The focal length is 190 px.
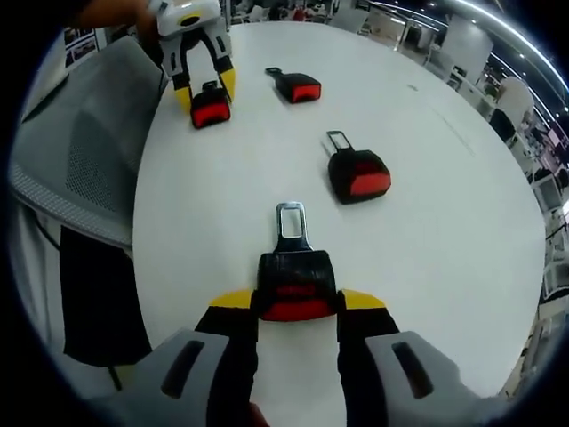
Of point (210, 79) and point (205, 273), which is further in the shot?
point (210, 79)

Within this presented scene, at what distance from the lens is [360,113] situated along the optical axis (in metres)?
0.276

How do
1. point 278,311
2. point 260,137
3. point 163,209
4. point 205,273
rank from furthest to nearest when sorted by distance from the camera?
point 260,137 → point 163,209 → point 205,273 → point 278,311

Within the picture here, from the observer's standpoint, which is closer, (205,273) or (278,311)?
(278,311)

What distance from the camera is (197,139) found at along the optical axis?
0.215m

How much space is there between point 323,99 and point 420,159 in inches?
7.66

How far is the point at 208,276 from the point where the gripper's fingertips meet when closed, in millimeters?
73

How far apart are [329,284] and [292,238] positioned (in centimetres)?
4.8

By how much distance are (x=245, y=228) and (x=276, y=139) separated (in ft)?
0.399

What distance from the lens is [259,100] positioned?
0.270 meters

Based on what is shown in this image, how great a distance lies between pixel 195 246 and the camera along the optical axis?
14.9cm

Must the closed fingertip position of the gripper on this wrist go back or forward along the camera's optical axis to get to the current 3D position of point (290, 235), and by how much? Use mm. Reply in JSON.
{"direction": "forward", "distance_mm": 32}

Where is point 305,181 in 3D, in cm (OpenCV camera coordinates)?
(1.5, -3.4, 19.1)

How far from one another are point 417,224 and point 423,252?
3.2 centimetres

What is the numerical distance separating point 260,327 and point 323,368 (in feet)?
0.199

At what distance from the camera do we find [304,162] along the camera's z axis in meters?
0.204

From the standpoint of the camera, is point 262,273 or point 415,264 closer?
point 262,273

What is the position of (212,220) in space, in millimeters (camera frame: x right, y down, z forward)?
(-71, 5, 163)

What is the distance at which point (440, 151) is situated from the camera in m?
0.259

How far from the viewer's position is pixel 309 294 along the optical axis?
0.368ft

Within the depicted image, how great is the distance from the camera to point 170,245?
5.78 inches

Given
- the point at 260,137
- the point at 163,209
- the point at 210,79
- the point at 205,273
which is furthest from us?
the point at 210,79

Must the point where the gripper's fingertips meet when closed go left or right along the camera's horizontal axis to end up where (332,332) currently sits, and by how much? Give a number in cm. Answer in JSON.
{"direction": "right", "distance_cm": 2.9}

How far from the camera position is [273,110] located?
0.834 feet

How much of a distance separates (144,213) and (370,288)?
0.234m

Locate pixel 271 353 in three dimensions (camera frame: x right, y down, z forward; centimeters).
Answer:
(-1.4, 10.5, 11.3)

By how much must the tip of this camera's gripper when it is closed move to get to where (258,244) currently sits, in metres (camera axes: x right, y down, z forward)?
(-0.031, -0.037, 0.030)
